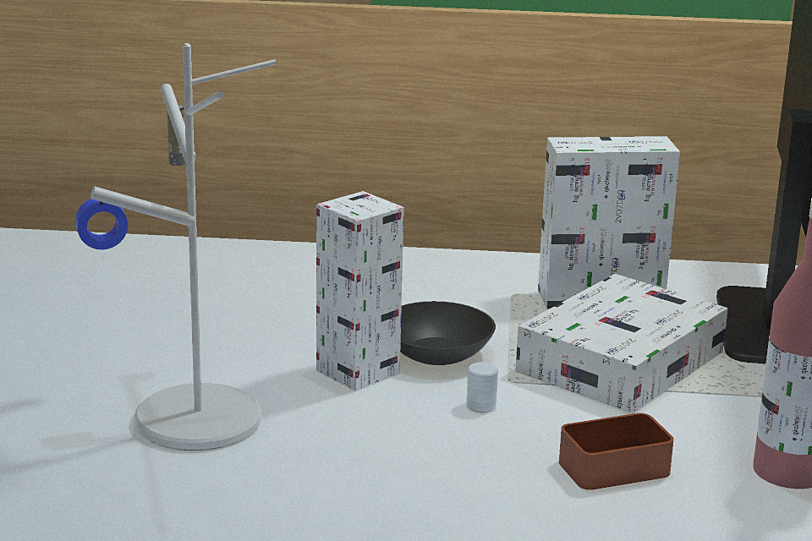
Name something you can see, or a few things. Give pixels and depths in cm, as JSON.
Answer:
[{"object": "tray", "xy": [616, 461], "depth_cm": 154.8}, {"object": "box", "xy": [359, 289], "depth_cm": 169.5}]

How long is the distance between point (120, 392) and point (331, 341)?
246 millimetres

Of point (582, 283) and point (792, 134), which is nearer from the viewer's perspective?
point (792, 134)

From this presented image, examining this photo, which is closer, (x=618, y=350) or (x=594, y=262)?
(x=618, y=350)

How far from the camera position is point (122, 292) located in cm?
198.8

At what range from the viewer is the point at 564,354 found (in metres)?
1.740

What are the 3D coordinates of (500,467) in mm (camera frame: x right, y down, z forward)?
(99, 206, 1590)

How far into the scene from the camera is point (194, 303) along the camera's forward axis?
160.8 cm

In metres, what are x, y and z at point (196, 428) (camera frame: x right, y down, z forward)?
(-0.223, 0.169, 1.621)

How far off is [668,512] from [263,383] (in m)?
0.502

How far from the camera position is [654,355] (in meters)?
1.709

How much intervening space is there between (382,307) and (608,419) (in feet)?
0.965

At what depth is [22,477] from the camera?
154.7 centimetres

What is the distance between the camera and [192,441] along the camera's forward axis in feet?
5.248

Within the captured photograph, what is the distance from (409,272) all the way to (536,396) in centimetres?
38.9

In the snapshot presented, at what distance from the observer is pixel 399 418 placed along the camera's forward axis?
5.527 ft

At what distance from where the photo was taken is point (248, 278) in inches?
80.31

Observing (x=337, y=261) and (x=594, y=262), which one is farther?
(x=594, y=262)
